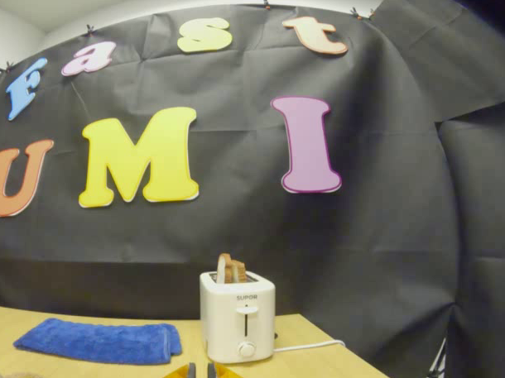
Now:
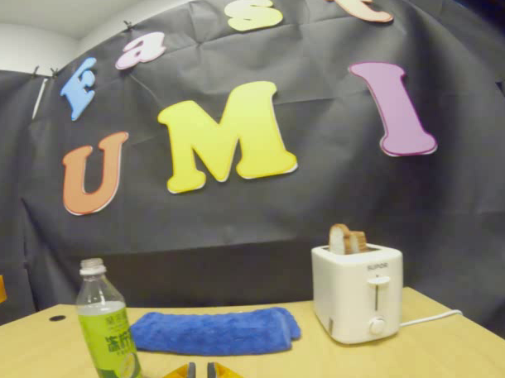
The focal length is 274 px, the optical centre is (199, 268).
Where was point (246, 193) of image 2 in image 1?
[148, 215]
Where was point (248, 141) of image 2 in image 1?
[158, 166]
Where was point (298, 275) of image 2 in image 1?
[189, 295]
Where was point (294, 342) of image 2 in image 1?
[173, 357]
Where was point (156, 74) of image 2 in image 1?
[94, 86]
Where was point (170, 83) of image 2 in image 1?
[103, 97]
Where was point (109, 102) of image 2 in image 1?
[45, 107]
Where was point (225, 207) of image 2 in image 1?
[128, 226]
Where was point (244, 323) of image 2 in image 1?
[132, 336]
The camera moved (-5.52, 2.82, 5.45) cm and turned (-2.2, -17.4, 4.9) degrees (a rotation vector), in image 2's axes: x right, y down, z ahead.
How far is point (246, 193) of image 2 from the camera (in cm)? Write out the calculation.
In image 1: (148, 215)
Lens distortion: too large to triangulate
Depth by eye ~ 68.0 cm
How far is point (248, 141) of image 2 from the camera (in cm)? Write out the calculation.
In image 1: (158, 166)
Lens distortion: too large to triangulate
Depth by eye ~ 64.4 cm
